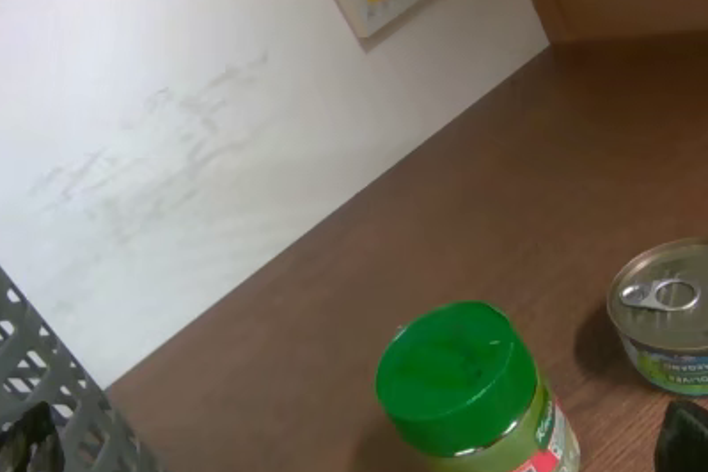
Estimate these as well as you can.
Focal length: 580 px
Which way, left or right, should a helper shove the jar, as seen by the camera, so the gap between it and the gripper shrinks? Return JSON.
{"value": "left"}
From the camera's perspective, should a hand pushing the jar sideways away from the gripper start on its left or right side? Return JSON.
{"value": "left"}
